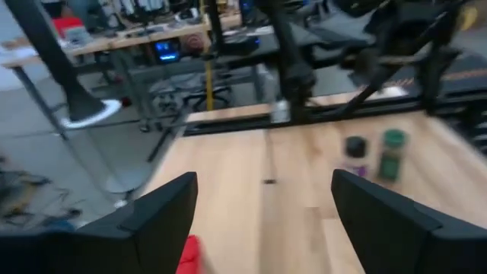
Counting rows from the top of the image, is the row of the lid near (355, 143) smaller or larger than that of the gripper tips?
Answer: smaller
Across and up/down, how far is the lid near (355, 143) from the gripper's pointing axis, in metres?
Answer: 0.19 right, 0.11 down
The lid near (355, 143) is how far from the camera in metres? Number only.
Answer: 0.46
